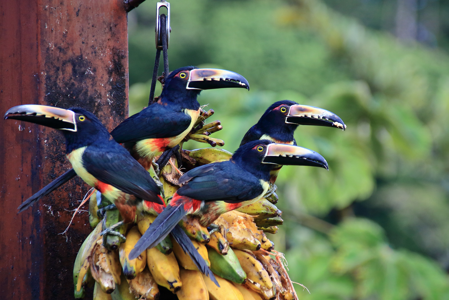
- Depth of the green banana at (78,268) from the viewer? Use centimetres.
- ~102.5 cm
- Sanity check: how long is the aracari bird at (162,119) really? Use centimetres.
- ~41.1 cm
- I'd like the distance from the camera to the black rope at (158,58). Use centimetres.
- ~112.8 cm
